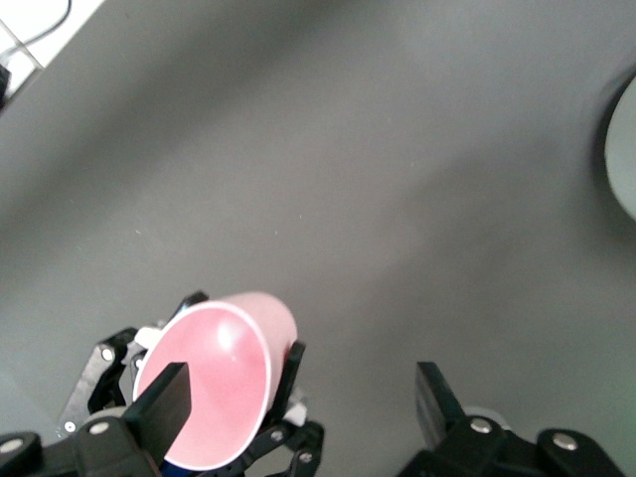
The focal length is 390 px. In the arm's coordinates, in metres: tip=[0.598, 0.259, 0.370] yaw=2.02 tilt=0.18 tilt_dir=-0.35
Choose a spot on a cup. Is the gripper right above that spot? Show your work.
Cup: pixel (235, 340)
Going straight down, the gripper lands at: (345, 218)
Error right in the picture ≈ -0.054 m
Error up in the picture ≈ -0.024 m
Picture right, in the arm's axes = (cos(yaw), sin(yaw)) = (cos(2.02), sin(2.02)) = (-0.434, 0.901)
Picture up, in the arm's axes = (-sin(yaw), cos(yaw)) = (-0.901, -0.434)
Move = error right × picture right + error up × picture up = -0.054 × (-0.434, 0.901) + (-0.024) × (-0.901, -0.434) = (0.045, -0.038) m
New position = tip + move = (0.598, 0.259) + (0.045, -0.038) = (0.643, 0.221) m
Length of the move = √(0.045² + (-0.038)²) = 0.059 m
Lined up (within 0.02 m)? 0.059 ≥ 0.02, so no
